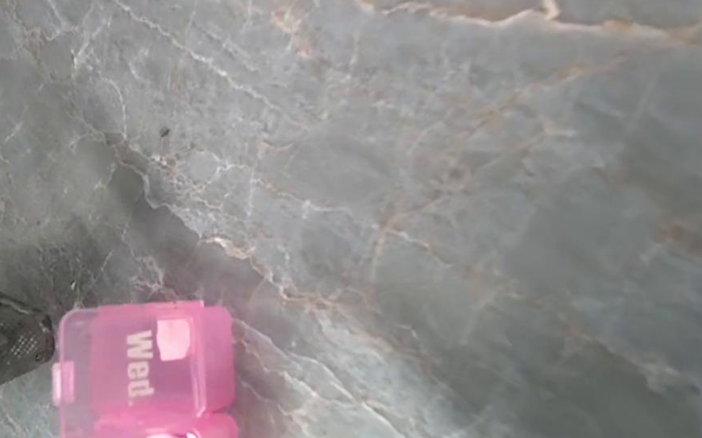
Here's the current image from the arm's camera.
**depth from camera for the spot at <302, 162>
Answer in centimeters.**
Approximately 15.6 cm.

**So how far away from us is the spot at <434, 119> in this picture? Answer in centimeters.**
Approximately 14.7 cm.

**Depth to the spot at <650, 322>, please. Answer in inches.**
About 5.2 in from the camera.

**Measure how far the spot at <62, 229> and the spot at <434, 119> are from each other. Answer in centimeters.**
13.0 cm or so.

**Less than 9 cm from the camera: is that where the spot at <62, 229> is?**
nope

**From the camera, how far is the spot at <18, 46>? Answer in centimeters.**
Depth: 19.5 cm.

